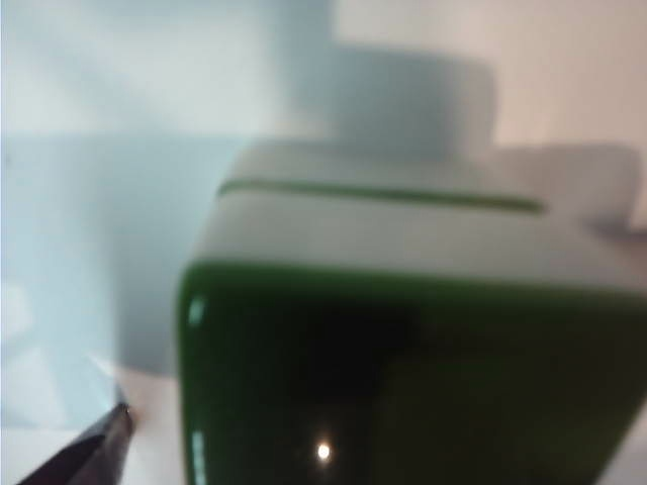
(1) The spot at pixel column 133, row 52 or the spot at pixel column 137, row 440: which one is nearer the camera?
Solution: The spot at pixel column 133, row 52.
(2) How far does the spot at pixel column 392, row 17 lie from the point of view of this shot? Roughly is fine. Don't use digits.
Solution: Sixty-five millimetres.
(3) Is the spot at pixel column 116, row 449 or is the spot at pixel column 151, row 65 the farther one from the camera?
Solution: The spot at pixel column 116, row 449.
(4) If you measured straight from the spot at pixel column 392, row 17 to the spot at pixel column 62, row 215 with a ruler, what would you get? Roughly is fine. Don't use digits.
Solution: Sixty-two millimetres.
